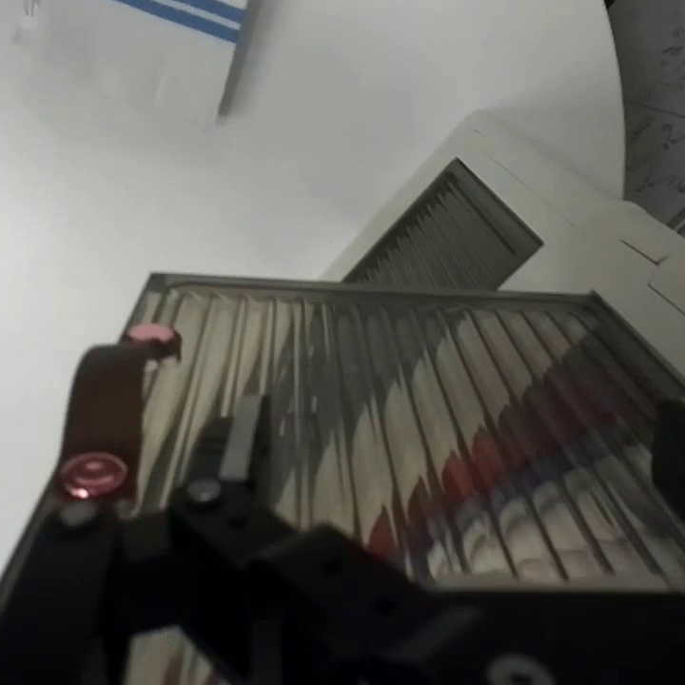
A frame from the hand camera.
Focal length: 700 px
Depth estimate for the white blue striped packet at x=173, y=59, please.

The range from the camera to the white blue striped packet at x=173, y=59 is 52.4 cm.

